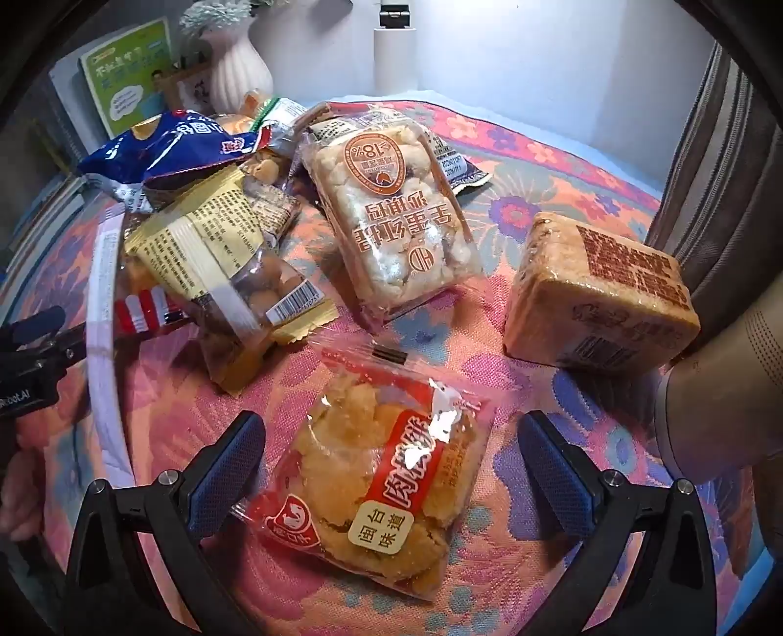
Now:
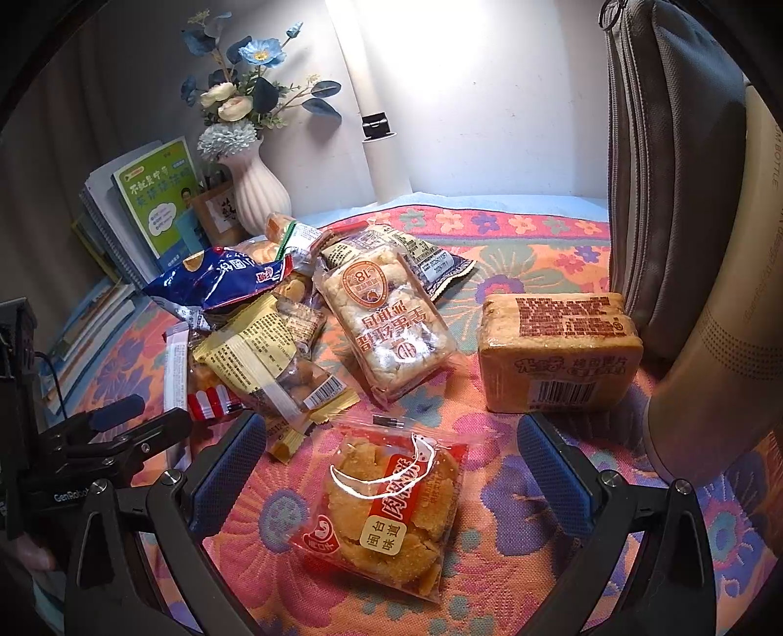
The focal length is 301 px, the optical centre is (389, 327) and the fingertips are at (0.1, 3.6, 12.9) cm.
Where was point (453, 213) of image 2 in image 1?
[467, 121]
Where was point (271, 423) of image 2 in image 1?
[220, 343]
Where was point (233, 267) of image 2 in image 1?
[193, 130]
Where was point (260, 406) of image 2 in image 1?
[205, 319]
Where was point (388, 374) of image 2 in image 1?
[392, 286]
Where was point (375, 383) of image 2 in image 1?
[369, 297]
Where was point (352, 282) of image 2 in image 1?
[357, 156]
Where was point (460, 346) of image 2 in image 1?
[484, 266]
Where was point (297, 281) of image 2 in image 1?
[271, 161]
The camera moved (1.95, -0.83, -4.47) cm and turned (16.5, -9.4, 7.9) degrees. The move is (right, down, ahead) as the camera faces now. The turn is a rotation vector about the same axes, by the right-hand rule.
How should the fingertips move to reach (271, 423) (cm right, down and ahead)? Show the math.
Match in image 1: (220, 343)
Lens distortion: too large to triangulate
Estimated depth ≈ 14.8 cm
Right of the camera ≈ -6.3 cm
Down from the camera ≈ 5.2 cm
Offset = (right, down, depth) − fingertips = (-6.3, 5.2, 14.8) − (0.1, 3.6, 12.9) = (-6.4, 1.6, 1.9) cm
Between the fingers? no
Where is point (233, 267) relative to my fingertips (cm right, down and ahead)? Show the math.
Match in image 1: (193, 130)
Lens distortion: too large to triangulate
Estimated depth ≈ 18.0 cm
Right of the camera ≈ -10.5 cm
Down from the camera ≈ -4.0 cm
Offset = (right, down, depth) − fingertips = (-10.5, -4.0, 18.0) − (0.1, 3.6, 12.9) = (-10.6, -7.6, 5.1) cm
Between the fingers? no
